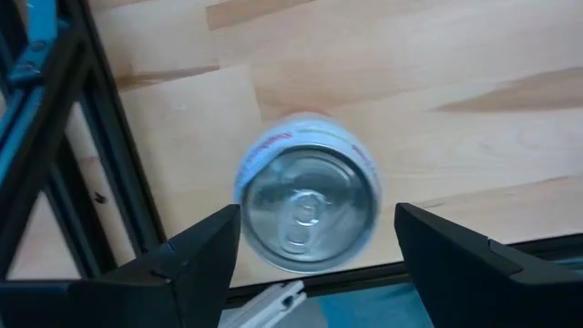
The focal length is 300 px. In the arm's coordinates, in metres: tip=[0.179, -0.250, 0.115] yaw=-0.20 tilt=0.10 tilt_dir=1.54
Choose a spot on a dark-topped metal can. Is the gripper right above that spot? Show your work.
Dark-topped metal can: pixel (308, 185)
Going straight down, the gripper lands at: (320, 216)
Error right in the picture: about -0.005 m
Error up in the picture: about 0.012 m
Picture right, in the arm's axes = (cos(yaw), sin(yaw)) = (cos(-0.20), sin(-0.20)) = (0.980, -0.199)
Picture up, in the arm's axes = (-sin(yaw), cos(yaw)) = (0.199, 0.980)
Move = error right * picture right + error up * picture up = -0.005 * (0.980, -0.199) + 0.012 * (0.199, 0.980) = (-0.003, 0.013) m
Target = tip + move = (0.179, -0.250) + (-0.003, 0.013) = (0.176, -0.237) m
Distance to move = sqrt((-0.003)^2 + 0.013^2) = 0.013 m
Lined up (within 0.02 m)? 0.013 < 0.02, so yes
